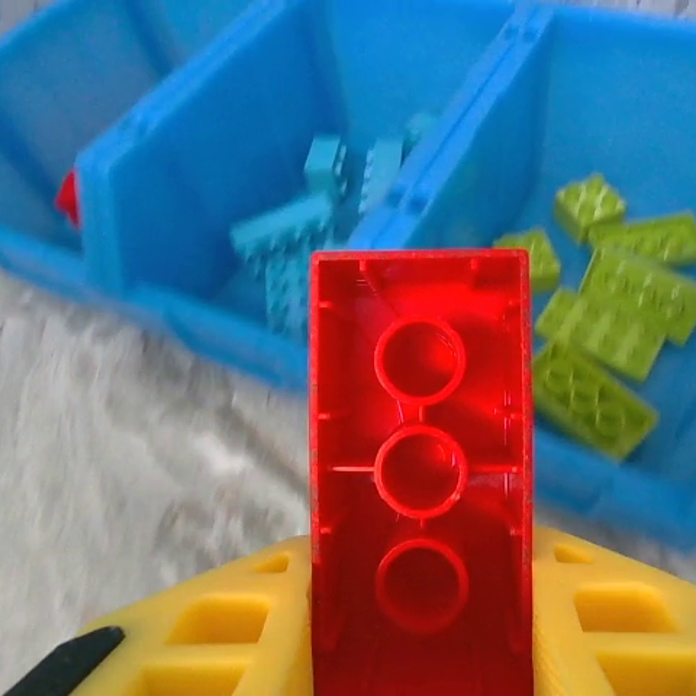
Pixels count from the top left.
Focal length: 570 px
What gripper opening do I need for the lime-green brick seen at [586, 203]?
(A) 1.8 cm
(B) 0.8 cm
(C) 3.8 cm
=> C
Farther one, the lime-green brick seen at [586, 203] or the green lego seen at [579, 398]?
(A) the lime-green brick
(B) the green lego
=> A
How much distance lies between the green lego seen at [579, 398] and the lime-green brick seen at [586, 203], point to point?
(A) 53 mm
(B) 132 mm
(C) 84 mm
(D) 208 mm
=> B
